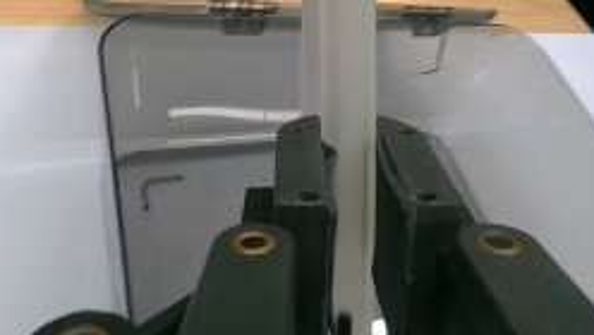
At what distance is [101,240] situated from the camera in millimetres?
251

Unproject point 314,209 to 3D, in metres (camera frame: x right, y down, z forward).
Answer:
(0.003, 0.006, 0.077)

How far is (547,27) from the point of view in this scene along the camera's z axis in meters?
0.517

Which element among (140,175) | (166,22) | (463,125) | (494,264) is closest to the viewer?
(494,264)

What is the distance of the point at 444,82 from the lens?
31.6cm

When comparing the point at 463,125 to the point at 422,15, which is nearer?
the point at 422,15

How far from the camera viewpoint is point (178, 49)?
22.6 centimetres

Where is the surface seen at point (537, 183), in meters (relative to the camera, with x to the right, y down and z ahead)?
(0.134, 0.008, 0.290)

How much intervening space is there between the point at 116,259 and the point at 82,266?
1.5 cm

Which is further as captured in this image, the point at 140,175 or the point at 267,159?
the point at 267,159

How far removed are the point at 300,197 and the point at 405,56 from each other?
22.2cm

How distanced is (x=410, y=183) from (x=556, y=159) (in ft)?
0.749

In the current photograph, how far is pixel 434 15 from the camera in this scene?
269 millimetres

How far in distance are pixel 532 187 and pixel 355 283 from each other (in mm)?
234

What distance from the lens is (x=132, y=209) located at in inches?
10.41

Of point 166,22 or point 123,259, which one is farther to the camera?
point 123,259

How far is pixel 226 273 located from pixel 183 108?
0.254 m

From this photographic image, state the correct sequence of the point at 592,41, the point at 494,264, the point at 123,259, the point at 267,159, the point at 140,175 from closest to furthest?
the point at 494,264, the point at 123,259, the point at 140,175, the point at 267,159, the point at 592,41

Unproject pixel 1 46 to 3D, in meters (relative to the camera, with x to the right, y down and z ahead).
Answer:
(-0.172, -0.070, 0.294)

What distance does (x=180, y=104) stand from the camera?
0.310 meters

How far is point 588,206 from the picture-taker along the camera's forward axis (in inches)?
10.34

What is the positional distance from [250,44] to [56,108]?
122 millimetres

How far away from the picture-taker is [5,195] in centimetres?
24.9
